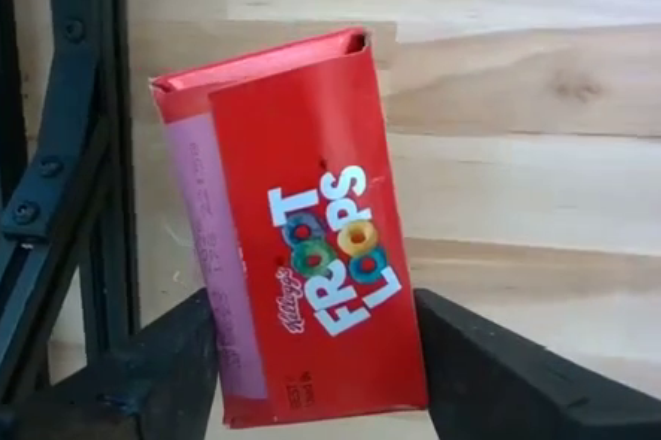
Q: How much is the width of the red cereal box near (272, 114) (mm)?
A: 36
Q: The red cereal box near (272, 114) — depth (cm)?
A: 8.1
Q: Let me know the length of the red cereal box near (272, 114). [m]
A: 0.066
